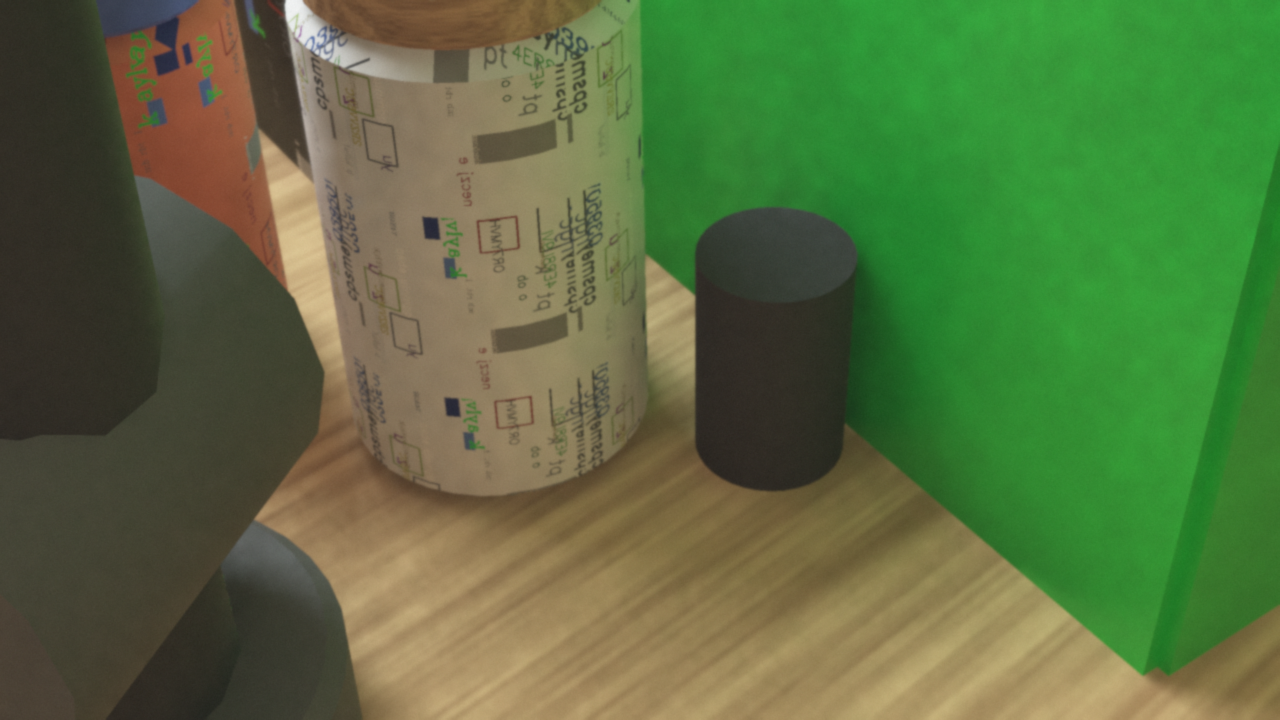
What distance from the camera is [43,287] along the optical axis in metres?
0.277

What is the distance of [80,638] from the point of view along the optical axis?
11.43 inches

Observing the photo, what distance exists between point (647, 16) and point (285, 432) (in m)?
0.193

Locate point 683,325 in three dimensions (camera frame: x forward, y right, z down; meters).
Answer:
(0.512, 0.013, -0.010)

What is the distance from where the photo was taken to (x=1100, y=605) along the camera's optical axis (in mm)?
410

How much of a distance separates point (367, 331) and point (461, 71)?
0.278 feet

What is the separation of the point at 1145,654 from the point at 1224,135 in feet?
0.450

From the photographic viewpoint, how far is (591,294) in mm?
421

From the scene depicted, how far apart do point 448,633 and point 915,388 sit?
133 millimetres

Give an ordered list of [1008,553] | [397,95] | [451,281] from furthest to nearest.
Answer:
[1008,553] > [451,281] > [397,95]

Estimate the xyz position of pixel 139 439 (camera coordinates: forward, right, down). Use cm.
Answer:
(30.6, -8.9, 1.4)

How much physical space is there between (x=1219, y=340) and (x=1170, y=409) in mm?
25

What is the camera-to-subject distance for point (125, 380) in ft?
0.990

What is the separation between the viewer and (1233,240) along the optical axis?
0.330m

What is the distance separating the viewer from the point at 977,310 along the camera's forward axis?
407 millimetres

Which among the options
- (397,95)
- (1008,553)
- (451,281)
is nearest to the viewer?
(397,95)

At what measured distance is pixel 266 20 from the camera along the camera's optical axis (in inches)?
21.63

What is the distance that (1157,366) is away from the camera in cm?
36.2

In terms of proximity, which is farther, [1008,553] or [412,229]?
[1008,553]

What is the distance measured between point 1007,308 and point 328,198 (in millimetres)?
162

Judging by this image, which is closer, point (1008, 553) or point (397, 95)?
point (397, 95)

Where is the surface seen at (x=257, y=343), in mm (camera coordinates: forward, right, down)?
(333, -74, -3)

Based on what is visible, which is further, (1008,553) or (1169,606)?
(1008,553)
